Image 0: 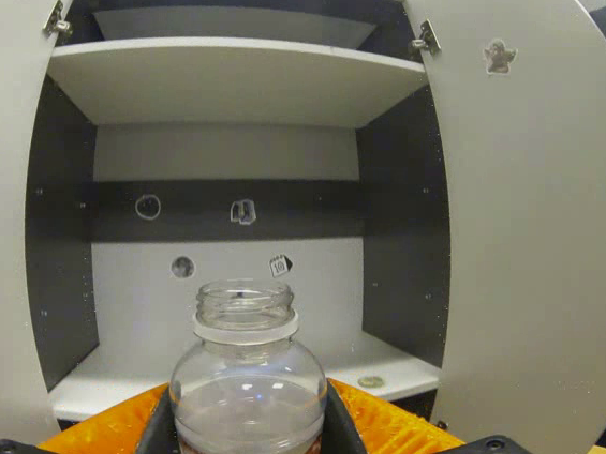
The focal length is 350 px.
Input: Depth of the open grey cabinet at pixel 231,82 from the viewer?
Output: 15.8 inches
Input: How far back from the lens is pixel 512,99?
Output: 10.6 inches
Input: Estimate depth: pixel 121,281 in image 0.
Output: 18.8 inches
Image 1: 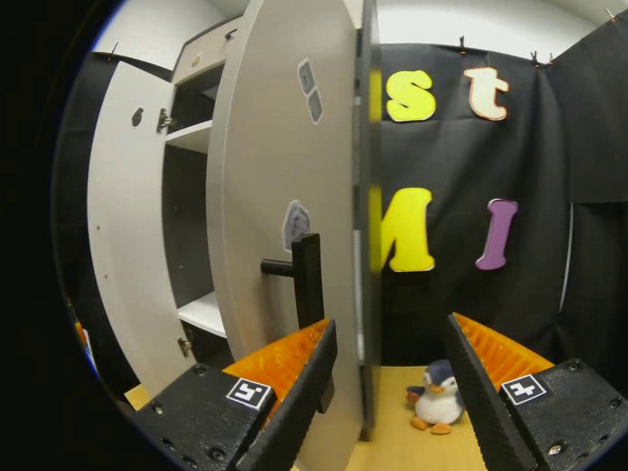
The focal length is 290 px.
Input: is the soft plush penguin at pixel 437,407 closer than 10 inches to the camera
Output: No
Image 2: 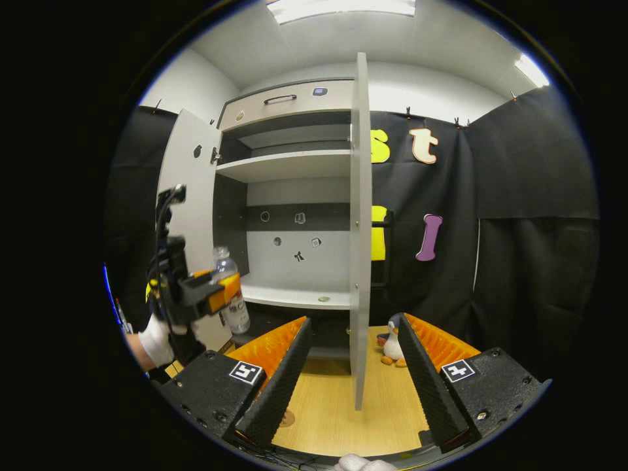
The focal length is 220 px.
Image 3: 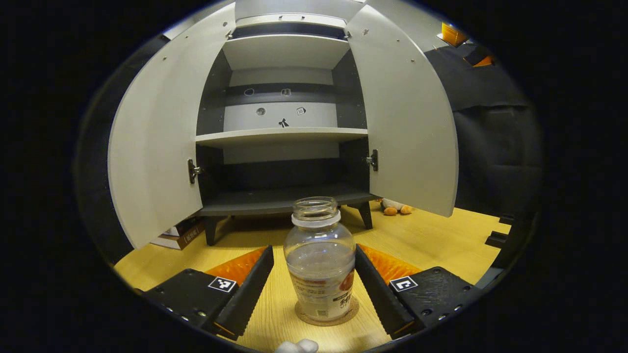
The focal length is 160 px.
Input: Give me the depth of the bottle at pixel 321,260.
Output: 4.2 inches
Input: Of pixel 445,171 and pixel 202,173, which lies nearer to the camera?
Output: Pixel 445,171
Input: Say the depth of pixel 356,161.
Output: 18.6 inches
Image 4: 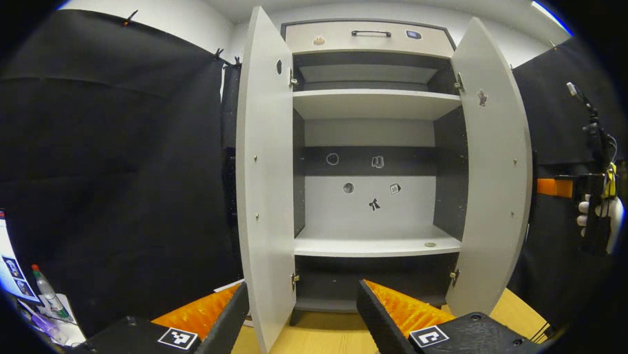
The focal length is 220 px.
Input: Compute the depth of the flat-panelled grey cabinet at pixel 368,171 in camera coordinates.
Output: 29.3 inches
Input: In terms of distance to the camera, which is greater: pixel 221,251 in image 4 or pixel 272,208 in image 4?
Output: Pixel 221,251 in image 4
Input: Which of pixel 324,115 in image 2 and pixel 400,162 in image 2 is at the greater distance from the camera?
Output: Pixel 400,162 in image 2
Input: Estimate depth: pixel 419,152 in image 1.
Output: 30.9 inches
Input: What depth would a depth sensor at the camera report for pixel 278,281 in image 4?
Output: 15.0 inches
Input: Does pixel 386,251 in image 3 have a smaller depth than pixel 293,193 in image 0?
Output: Yes
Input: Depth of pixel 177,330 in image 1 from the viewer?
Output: 24.7 inches
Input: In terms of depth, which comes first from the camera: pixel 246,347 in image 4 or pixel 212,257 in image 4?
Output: Pixel 246,347 in image 4
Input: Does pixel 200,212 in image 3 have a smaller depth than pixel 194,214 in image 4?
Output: Yes
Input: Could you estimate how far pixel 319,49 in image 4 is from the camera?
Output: 20.3 inches
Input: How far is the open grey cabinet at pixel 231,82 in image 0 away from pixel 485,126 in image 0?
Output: 12.3 inches
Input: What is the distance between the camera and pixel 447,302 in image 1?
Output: 33.1 inches
